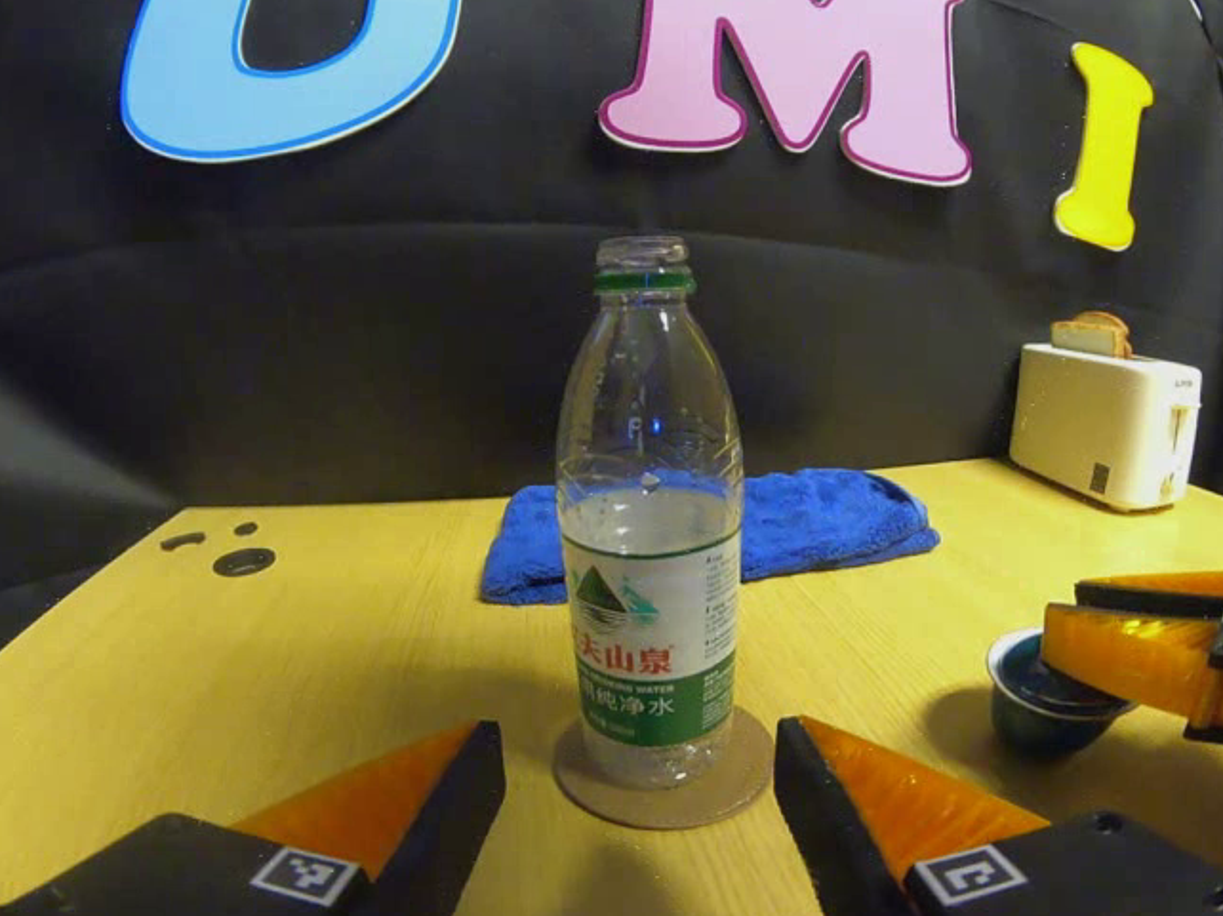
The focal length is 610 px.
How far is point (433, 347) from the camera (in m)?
0.447
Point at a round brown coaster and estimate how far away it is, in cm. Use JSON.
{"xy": [669, 808], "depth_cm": 20.5}
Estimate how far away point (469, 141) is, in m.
0.374
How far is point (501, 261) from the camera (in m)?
0.423
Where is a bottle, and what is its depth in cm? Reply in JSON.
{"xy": [644, 433], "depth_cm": 16.9}
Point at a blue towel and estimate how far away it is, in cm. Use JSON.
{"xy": [829, 518], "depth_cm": 44.9}
